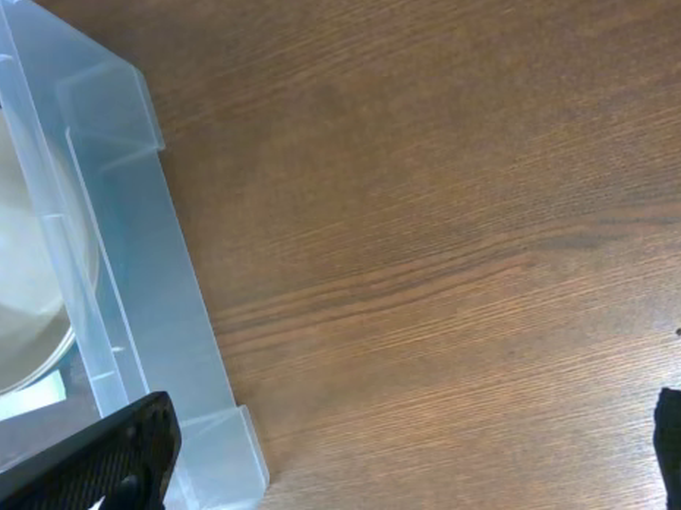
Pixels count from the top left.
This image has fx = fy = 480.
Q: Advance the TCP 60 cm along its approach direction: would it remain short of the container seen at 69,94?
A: No.
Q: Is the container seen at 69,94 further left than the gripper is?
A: Yes.
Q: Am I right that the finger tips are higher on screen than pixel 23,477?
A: Yes.
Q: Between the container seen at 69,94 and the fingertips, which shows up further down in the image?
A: The fingertips.
